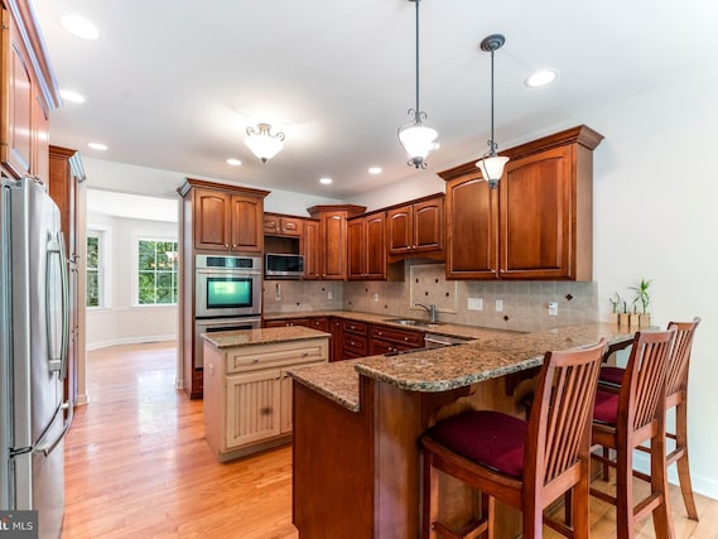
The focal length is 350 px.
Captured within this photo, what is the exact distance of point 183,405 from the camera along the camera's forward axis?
3.79m

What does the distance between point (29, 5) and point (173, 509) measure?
258cm

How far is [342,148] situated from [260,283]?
76.4 inches

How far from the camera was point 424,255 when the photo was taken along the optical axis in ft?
13.2

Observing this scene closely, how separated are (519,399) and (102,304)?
307 inches

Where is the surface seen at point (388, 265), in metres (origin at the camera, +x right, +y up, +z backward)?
(0.37, 0.05, -4.56)

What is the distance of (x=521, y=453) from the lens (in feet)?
3.93

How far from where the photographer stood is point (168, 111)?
2.80m

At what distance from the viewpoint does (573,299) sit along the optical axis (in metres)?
2.96

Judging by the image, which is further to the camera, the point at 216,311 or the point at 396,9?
the point at 216,311

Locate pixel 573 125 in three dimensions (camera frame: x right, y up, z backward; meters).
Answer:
(1.80, 1.21, -2.98)

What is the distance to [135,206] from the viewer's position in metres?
6.71

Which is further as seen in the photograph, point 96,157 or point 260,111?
point 96,157

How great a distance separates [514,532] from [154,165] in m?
4.77

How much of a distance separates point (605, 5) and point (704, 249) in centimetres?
165

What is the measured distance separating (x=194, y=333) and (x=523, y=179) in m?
3.66

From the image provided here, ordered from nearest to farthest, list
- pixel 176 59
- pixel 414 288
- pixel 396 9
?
pixel 396 9 → pixel 176 59 → pixel 414 288

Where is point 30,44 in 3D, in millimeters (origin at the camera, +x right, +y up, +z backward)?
(-1392, 952, -1473)

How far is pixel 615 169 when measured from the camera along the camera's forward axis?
2.71m

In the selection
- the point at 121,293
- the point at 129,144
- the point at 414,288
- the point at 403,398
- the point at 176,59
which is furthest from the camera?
the point at 121,293

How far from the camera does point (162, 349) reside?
6.77 meters

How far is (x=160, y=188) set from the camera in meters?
4.31

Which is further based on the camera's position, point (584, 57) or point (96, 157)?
point (96, 157)
